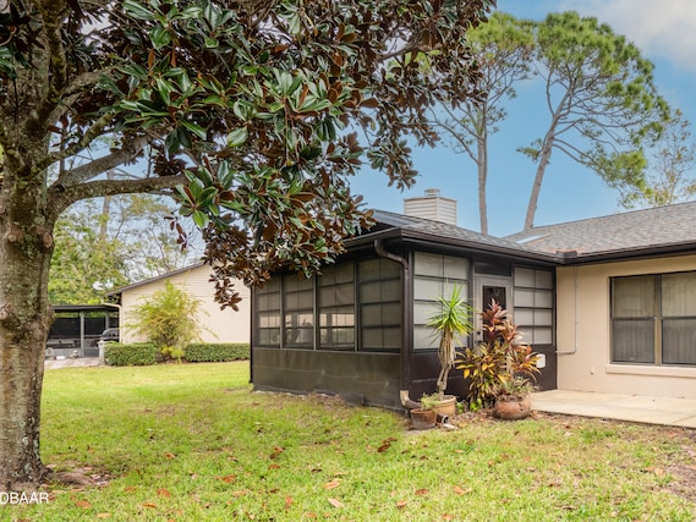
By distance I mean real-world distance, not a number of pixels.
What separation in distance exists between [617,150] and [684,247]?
11943mm

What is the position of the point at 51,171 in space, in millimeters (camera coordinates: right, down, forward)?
(-9614, -2898, 17837)

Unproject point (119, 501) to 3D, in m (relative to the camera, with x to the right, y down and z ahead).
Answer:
(-1.72, 1.81, 4.13)

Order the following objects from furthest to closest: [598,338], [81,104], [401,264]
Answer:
[598,338] > [401,264] > [81,104]

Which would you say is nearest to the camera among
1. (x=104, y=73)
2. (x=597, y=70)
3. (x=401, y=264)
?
(x=104, y=73)

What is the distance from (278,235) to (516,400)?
3947 mm

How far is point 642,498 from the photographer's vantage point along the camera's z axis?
3.98 m

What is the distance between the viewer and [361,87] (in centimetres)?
434

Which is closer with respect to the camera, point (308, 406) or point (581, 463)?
point (581, 463)

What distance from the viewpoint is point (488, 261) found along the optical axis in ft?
27.6

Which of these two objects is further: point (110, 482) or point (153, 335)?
point (153, 335)

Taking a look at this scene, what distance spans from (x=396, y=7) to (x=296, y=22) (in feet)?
5.46

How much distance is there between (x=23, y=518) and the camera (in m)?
3.84

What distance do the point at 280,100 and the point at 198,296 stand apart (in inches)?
705

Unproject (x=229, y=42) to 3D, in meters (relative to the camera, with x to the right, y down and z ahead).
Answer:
(-0.83, -1.53, 3.87)

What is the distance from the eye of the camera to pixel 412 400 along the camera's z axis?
7202 millimetres

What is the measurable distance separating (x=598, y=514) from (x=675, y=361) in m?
5.35

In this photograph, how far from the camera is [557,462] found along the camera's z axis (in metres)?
4.89

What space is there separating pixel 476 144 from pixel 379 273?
44.9ft

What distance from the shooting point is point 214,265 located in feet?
22.9

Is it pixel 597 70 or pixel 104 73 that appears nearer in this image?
pixel 104 73

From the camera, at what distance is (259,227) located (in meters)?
3.99

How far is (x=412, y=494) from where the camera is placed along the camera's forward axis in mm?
4209
